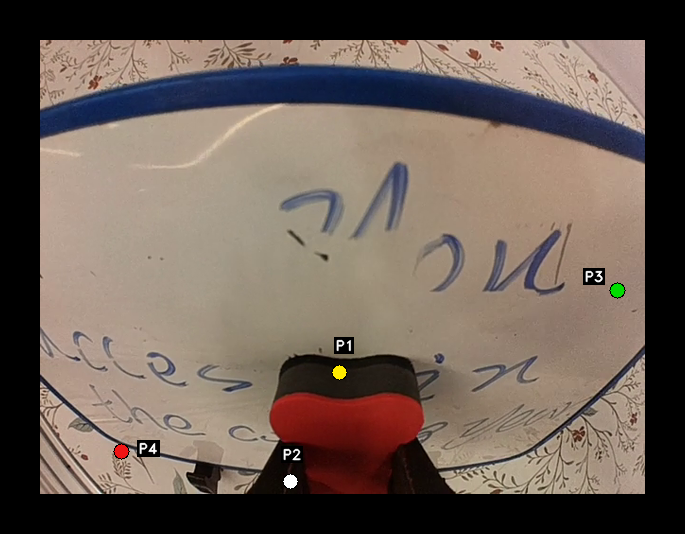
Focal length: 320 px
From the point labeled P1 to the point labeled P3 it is 85 mm.
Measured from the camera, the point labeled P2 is 70 mm away.
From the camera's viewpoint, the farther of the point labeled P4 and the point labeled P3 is the point labeled P4.
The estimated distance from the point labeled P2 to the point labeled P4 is 217 mm.
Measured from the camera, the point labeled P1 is 78 mm away.
